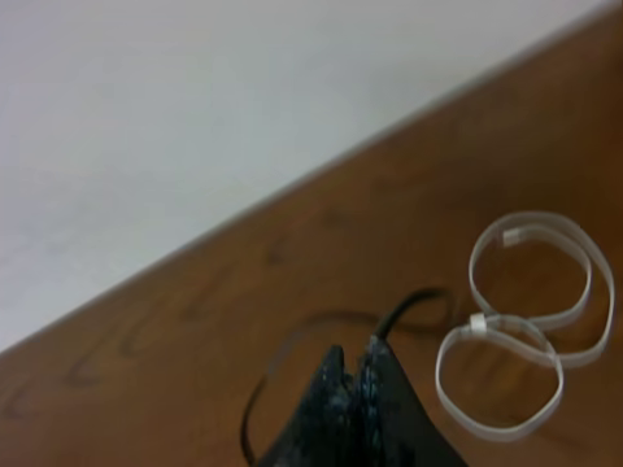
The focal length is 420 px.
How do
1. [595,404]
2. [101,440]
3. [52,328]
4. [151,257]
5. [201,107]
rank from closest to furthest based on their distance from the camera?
[595,404], [201,107], [101,440], [151,257], [52,328]

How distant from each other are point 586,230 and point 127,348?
1.891ft

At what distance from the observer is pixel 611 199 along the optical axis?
1.316ft

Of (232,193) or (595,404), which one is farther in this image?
(232,193)

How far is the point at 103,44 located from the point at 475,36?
0.397 m

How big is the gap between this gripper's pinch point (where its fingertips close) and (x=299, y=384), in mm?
389

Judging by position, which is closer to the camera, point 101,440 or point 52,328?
point 101,440

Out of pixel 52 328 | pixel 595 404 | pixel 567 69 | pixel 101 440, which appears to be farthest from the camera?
pixel 52 328

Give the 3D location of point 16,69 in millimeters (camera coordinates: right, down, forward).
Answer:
(-252, -141, 381)

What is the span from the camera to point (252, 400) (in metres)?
0.476

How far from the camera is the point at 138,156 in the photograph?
19.05 inches

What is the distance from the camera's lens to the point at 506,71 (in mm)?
524

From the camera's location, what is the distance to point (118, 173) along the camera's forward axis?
49.4 centimetres

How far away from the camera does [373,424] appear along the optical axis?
0.063 m

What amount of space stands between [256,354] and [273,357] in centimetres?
2.3

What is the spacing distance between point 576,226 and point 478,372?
0.179 m

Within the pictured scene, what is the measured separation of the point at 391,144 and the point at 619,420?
1.261 feet

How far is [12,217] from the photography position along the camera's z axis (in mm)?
502

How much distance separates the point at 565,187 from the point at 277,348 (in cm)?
36.5

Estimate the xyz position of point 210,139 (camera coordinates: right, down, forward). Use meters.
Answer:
(-0.114, -0.108, 0.493)

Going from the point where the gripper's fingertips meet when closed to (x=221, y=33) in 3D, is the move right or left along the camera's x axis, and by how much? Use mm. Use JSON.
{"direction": "left", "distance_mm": 92}

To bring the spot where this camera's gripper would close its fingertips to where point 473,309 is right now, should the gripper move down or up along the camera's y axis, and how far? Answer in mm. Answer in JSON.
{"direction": "down", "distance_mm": 43}

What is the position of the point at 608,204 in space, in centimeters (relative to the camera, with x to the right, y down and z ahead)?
(30.2, -3.0, 40.1)

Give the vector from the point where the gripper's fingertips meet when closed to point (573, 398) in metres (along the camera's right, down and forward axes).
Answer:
(0.218, 0.109, 0.250)

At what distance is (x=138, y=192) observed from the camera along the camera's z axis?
1.718 ft

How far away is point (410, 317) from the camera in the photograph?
1.441 feet

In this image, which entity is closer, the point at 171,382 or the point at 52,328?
the point at 171,382
